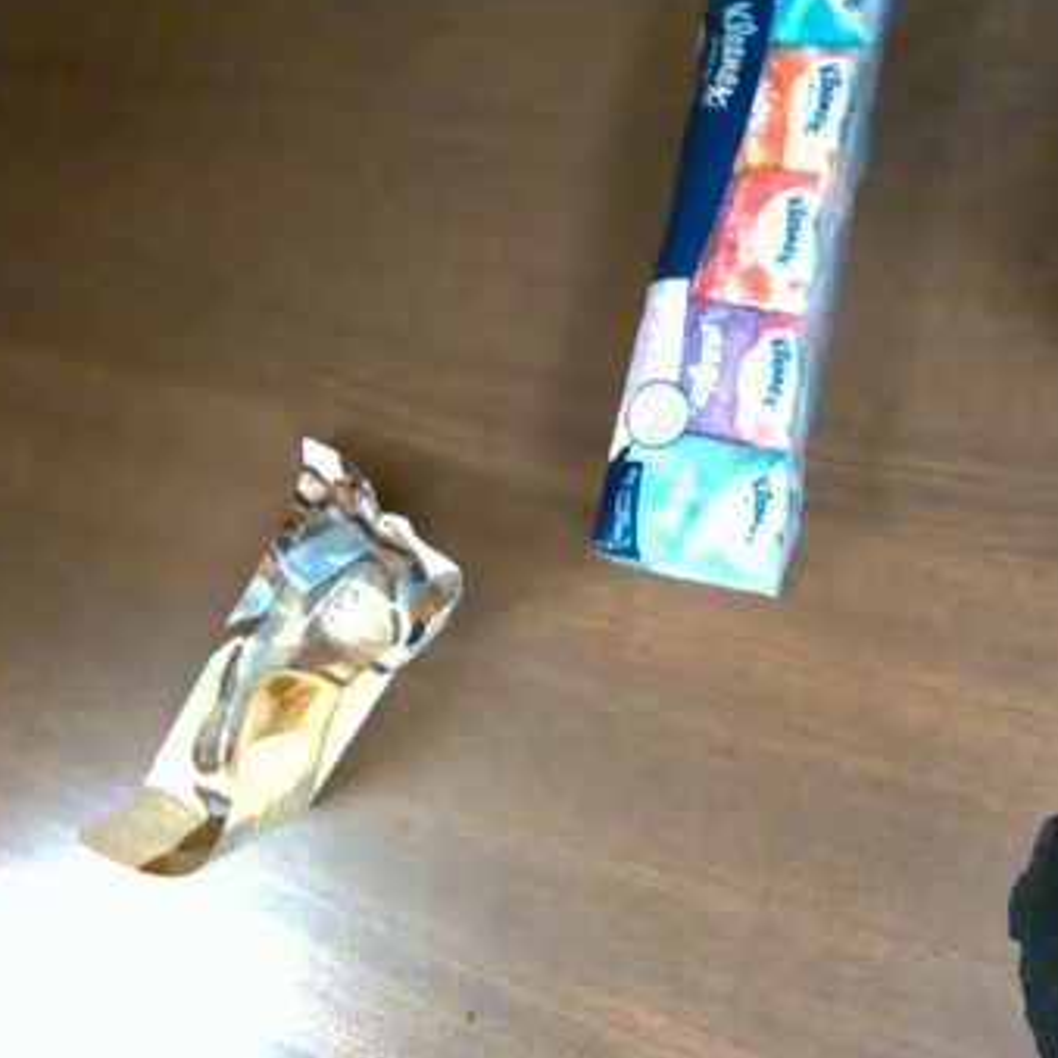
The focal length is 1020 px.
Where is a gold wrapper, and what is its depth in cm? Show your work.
Location: (354, 591)
Opposite edges: (180, 876), (384, 515)
Span in the image = sqrt((384 - 180)^2 + (876 - 515)^2) = 415 px
Real span: about 17.9 cm
Distance = focal length * real span / span in the image = 1020 * 17.9 / 415 = 44.0 cm
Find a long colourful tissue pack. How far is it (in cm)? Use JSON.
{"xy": [706, 463], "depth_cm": 38.9}
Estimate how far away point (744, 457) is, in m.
0.386
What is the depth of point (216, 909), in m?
0.489
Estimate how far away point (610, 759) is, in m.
0.445
